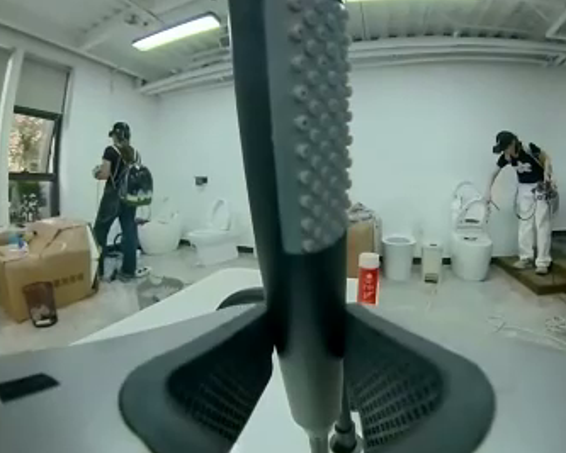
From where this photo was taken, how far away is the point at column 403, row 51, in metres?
3.15m.
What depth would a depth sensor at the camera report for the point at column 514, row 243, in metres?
3.43m.
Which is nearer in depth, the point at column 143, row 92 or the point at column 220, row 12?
The point at column 220, row 12.
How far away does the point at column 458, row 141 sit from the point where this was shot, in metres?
3.48m.
